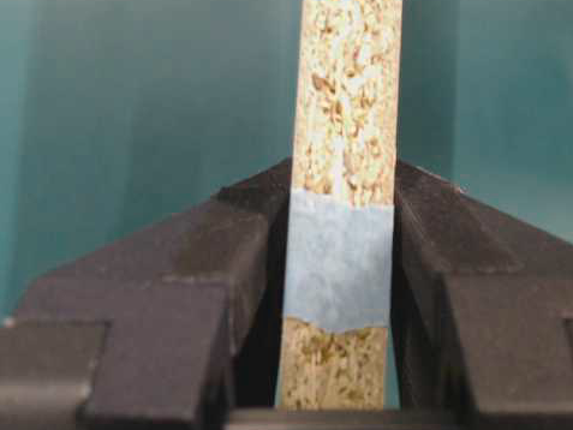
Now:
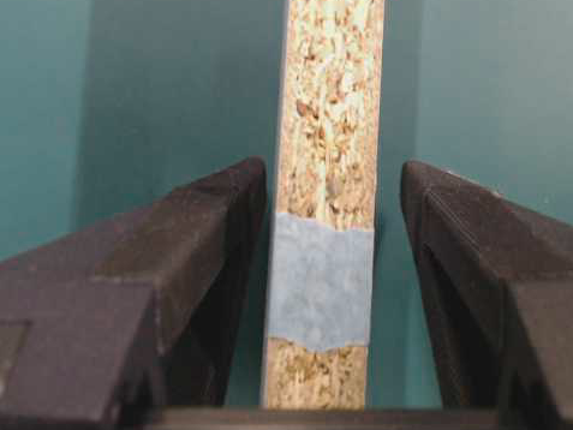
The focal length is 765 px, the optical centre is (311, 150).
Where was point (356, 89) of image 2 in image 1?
moved
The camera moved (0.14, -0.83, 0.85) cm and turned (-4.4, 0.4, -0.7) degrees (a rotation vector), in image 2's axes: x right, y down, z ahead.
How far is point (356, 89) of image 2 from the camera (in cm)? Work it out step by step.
Match in image 1: it moved, so can't triangulate
Depth: about 8.8 cm
